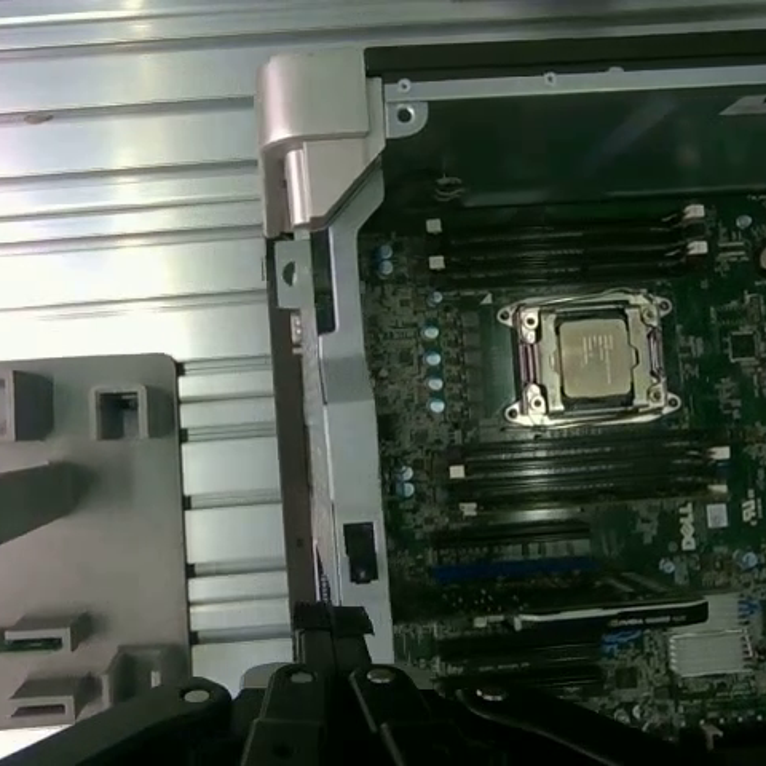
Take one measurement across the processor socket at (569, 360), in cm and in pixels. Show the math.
Actual size: about 8.3 cm
Edges: (517, 364), (660, 354)
Size in the image = sqrt((660 - 517)^2 + (364 - 354)^2) = 143 px
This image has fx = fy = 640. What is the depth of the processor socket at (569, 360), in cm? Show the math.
Depth = focal length * actual size / size in the image = 640 * 8.3 / 143 = 37.1 cm
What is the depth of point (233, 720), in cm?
11.0
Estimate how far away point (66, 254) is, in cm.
37.7
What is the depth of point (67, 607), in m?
0.363
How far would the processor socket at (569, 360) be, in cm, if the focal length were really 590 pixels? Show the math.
Depth = focal length * actual size / size in the image = 590 * 8.3 / 143 = 34.2 cm
